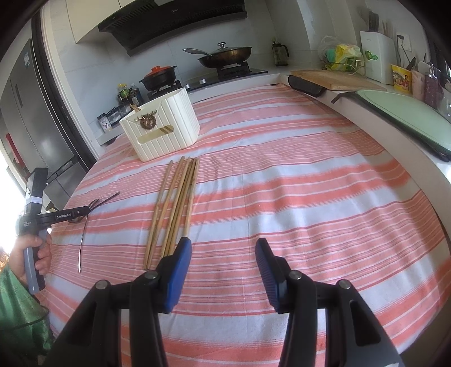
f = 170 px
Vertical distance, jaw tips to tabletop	5.0 cm
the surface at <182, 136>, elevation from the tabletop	2.7 cm
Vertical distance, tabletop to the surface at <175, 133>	4.2 cm
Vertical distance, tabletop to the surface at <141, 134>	6.8 cm
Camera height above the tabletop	16.3 cm
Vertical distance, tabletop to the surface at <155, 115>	9.7 cm
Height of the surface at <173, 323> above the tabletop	0.0 cm
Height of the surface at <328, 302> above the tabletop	7.1 cm
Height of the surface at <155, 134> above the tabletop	5.4 cm
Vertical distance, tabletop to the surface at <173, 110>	9.3 cm
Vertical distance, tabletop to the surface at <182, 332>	0.0 cm
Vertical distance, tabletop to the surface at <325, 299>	7.3 cm
